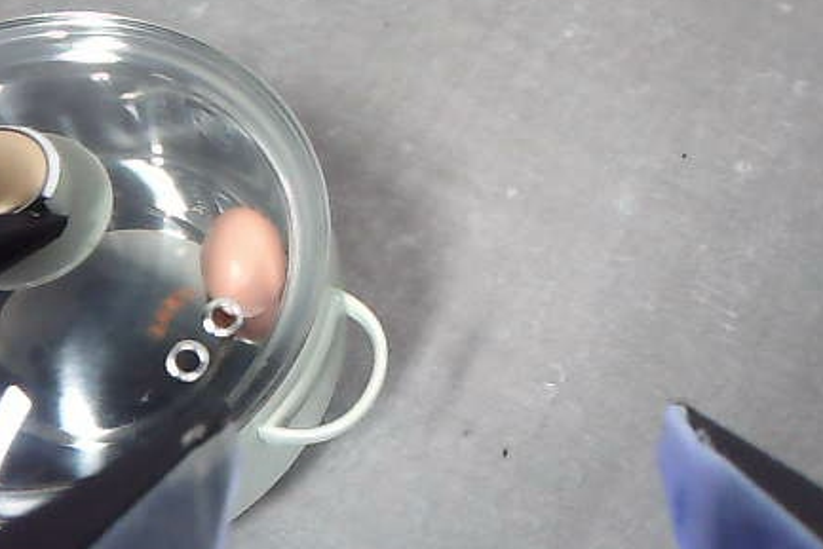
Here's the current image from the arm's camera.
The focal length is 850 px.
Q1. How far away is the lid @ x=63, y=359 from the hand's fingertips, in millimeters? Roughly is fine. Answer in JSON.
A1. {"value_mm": 375}

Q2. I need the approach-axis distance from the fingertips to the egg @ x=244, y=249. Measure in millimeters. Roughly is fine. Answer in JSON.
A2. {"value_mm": 288}

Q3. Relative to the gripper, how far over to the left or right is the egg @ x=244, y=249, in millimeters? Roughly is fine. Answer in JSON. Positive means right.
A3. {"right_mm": -104}

